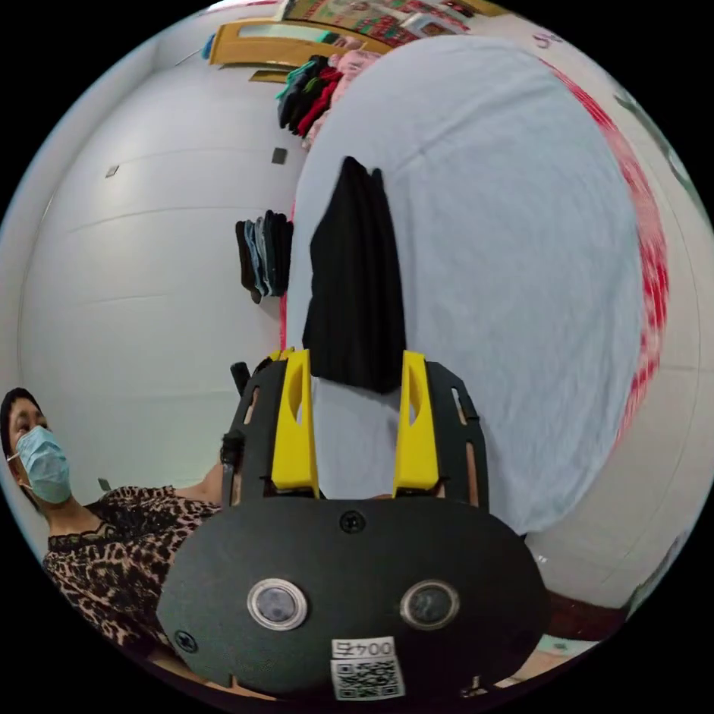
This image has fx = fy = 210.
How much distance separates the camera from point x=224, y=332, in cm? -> About 119 cm from the camera.
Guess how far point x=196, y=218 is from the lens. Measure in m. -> Point x=196, y=218 sits about 1.00 m away.
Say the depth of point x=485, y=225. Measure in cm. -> It's 15 cm away.
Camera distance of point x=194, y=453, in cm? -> Estimated at 112 cm.
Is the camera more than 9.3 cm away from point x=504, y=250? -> yes
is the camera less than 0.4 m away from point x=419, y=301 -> yes
